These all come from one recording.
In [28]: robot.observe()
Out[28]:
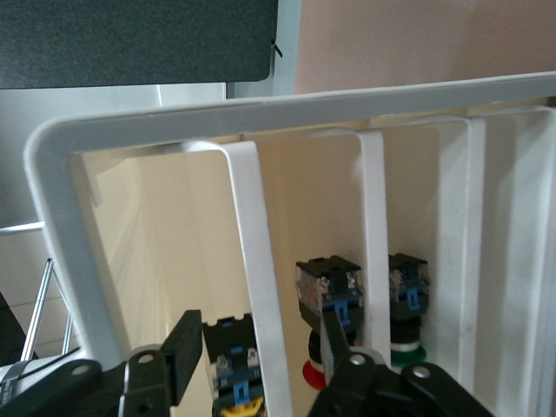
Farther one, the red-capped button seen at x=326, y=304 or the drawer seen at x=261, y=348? red-capped button
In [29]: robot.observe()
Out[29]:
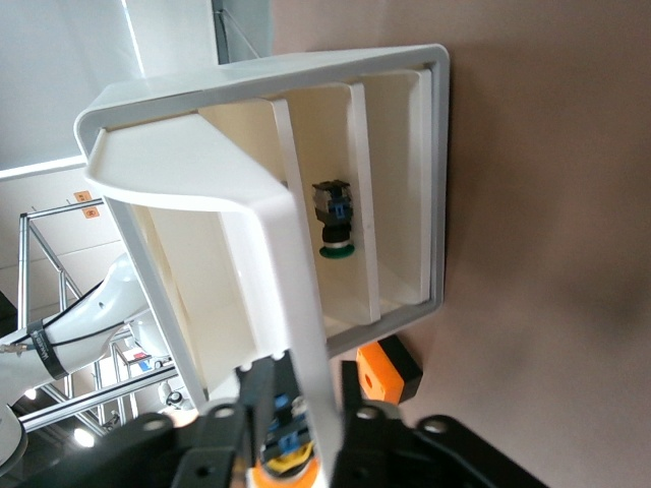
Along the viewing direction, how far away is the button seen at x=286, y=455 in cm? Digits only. 17.6
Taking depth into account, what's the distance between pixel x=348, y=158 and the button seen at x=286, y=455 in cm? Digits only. 26.8
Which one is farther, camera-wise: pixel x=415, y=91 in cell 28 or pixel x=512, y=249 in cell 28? pixel x=512, y=249 in cell 28
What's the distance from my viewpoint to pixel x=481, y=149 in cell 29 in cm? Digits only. 33.9
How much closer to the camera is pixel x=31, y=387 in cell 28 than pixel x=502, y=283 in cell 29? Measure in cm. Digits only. 26.4
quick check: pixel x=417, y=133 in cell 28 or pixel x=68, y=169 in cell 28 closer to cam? pixel x=68, y=169 in cell 28
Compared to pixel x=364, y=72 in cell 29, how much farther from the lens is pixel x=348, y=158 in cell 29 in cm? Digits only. 6.8
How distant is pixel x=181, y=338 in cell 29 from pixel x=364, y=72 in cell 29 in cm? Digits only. 25.2
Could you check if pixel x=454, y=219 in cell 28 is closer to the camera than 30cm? Yes
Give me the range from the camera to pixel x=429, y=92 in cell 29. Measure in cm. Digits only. 34.5
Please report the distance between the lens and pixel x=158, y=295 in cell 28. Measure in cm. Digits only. 23.4
